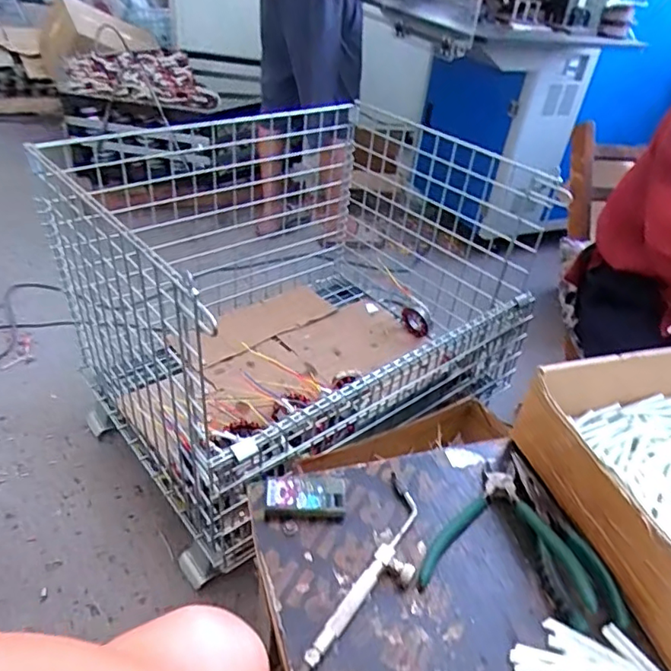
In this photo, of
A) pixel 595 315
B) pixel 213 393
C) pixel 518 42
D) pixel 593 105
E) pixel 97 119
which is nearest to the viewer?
pixel 595 315

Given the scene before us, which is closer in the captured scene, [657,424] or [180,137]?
[657,424]

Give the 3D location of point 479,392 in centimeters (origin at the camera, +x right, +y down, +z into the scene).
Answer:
(32.3, 12.9, 122.0)

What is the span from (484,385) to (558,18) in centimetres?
105.4

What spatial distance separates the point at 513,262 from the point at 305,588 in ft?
3.168

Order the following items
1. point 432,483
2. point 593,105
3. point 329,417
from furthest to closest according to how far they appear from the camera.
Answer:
point 593,105, point 329,417, point 432,483

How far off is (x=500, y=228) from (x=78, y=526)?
3.402 ft

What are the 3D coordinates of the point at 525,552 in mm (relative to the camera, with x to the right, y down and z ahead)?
(157, 179, 450)

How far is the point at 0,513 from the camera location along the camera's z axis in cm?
105.5

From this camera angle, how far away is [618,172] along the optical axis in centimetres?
111.7

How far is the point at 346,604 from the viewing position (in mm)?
393

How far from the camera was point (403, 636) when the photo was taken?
0.389 meters

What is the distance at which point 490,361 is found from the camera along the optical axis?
117.8 cm

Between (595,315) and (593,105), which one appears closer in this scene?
(595,315)

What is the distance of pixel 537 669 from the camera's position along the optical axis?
0.374 metres

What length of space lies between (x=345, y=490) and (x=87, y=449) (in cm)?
93.1

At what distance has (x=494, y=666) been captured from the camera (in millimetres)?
380

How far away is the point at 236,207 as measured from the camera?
128.7cm

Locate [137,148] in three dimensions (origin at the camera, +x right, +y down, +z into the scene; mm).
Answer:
(-691, -651, 1901)

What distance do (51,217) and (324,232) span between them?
28.69 inches

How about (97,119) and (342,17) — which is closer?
(342,17)

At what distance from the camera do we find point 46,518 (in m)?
1.059

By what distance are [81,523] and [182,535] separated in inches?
8.07
